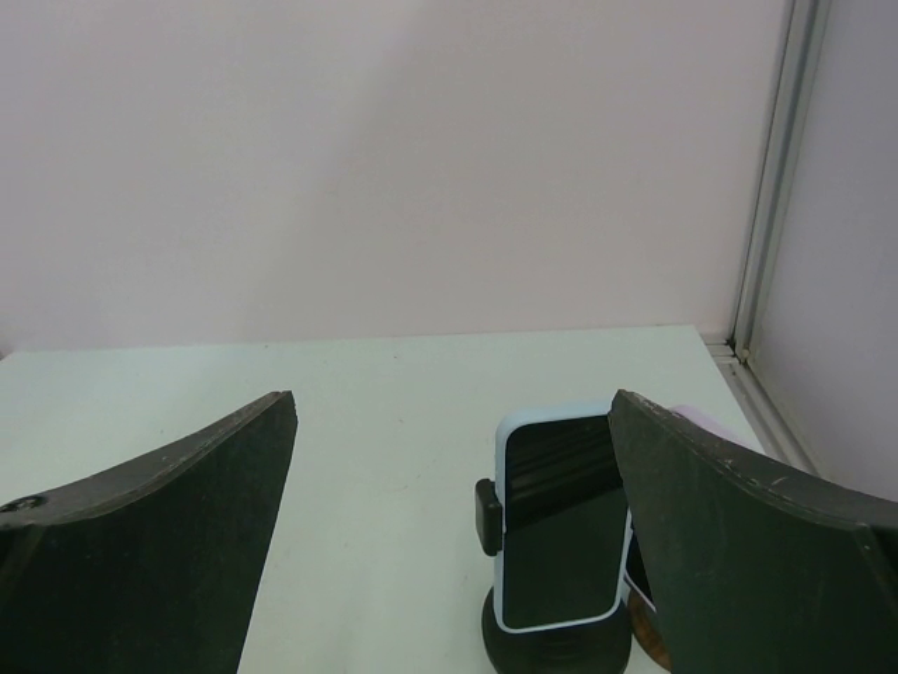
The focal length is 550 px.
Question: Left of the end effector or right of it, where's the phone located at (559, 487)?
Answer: right

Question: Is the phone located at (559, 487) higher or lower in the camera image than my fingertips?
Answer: In the camera image, the phone located at (559, 487) appears lower than the fingertips.

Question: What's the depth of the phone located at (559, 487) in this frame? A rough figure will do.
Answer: 27 centimeters from the camera.

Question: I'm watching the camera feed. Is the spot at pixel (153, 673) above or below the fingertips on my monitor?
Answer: In the frame, the spot at pixel (153, 673) is below the fingertips.

